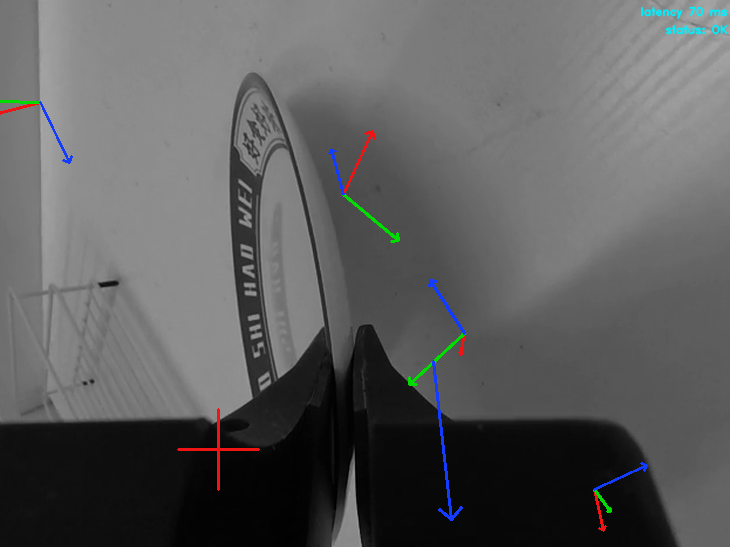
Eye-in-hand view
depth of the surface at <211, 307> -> 0.310 metres
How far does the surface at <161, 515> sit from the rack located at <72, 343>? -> 0.660 metres
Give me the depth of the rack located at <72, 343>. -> 0.580 metres
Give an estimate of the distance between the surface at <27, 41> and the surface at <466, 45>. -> 0.385 metres
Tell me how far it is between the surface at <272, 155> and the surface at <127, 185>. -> 0.188 metres
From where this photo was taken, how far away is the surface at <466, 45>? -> 0.147 metres
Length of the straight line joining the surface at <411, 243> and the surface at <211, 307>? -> 0.179 metres
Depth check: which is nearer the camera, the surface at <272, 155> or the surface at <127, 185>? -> the surface at <272, 155>
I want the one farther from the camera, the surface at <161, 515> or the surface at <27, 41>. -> the surface at <27, 41>
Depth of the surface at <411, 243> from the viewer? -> 0.184 metres
